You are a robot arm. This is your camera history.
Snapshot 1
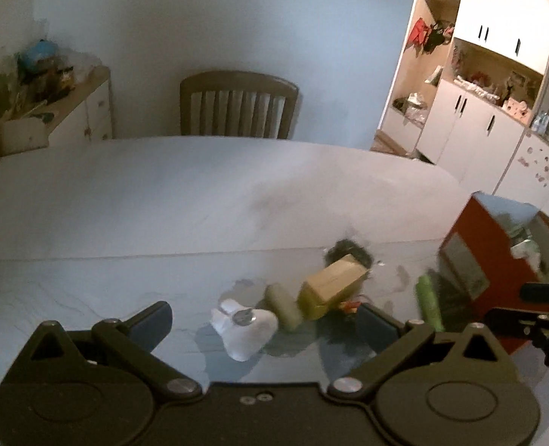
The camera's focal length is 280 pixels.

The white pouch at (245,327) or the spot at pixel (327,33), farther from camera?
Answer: the spot at pixel (327,33)
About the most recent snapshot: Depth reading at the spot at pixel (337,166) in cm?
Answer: 51.8cm
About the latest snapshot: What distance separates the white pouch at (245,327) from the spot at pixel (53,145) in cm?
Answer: 60.4cm
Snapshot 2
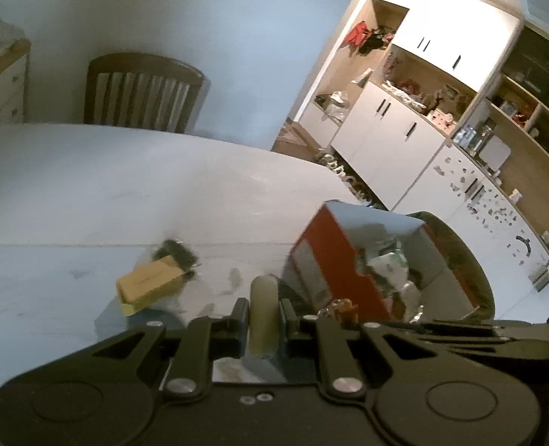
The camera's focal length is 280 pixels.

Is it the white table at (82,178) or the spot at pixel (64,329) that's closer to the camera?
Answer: the spot at pixel (64,329)
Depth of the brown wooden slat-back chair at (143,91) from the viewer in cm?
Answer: 92.9cm
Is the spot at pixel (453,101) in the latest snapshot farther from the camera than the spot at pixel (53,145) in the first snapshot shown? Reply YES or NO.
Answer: YES
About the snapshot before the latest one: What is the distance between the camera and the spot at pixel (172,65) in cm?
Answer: 93.0cm
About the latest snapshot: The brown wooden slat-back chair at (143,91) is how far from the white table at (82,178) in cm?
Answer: 76.0cm
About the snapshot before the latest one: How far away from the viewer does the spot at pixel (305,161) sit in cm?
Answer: 51.0cm
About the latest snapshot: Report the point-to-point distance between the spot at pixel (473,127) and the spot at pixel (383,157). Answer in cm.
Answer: 84.3cm
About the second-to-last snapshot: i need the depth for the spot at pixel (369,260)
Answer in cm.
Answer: 30.3cm
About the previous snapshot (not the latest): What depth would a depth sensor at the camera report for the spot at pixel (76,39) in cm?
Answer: 70.6cm
